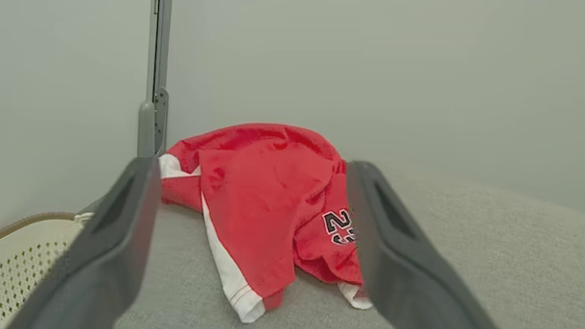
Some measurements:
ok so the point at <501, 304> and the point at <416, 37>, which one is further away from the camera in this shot point at <416, 37>
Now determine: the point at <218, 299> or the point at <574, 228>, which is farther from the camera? point at <574, 228>
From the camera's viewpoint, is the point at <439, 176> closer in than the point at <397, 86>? yes
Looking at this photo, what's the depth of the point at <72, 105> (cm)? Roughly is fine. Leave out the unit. 74
